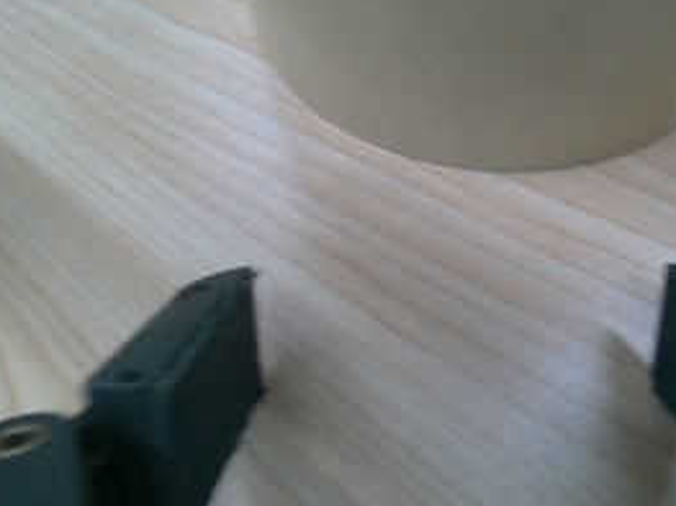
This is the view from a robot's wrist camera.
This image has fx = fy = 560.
**What distance is the spot at pixel 178,335 from the camera at? Roughly is fine.**
about 7 cm

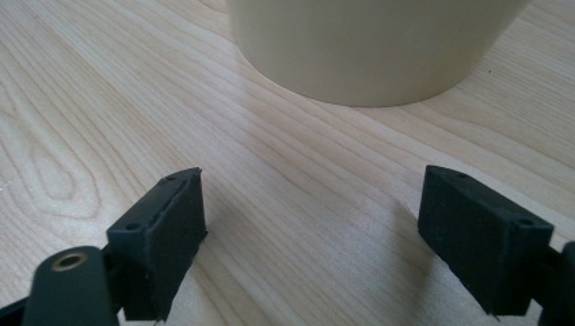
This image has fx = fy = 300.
**What distance is the spot at pixel 532,261 from the camera at? Roughly is fine.**
about 6 cm

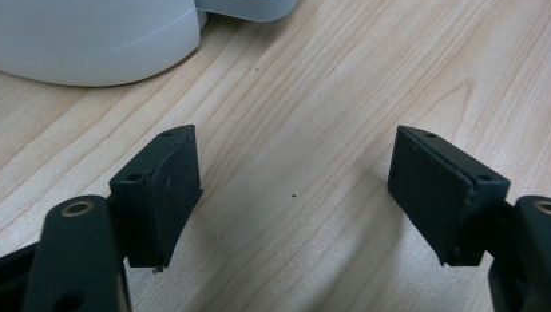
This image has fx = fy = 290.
**What distance is the spot at pixel 83,235 from the camera at? Roughly is fine.**
about 6 cm

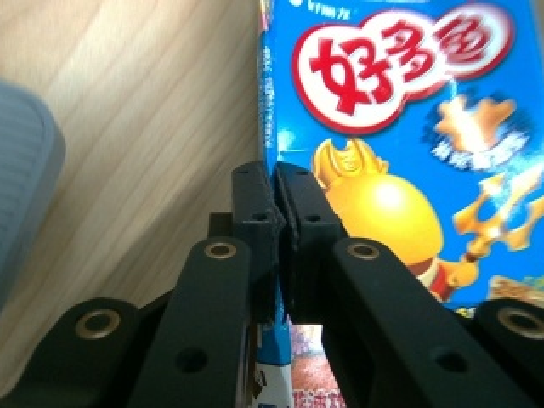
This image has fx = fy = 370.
**What distance is the spot at pixel 9,56 from the camera at? Roughly is fine.**
about 11 cm

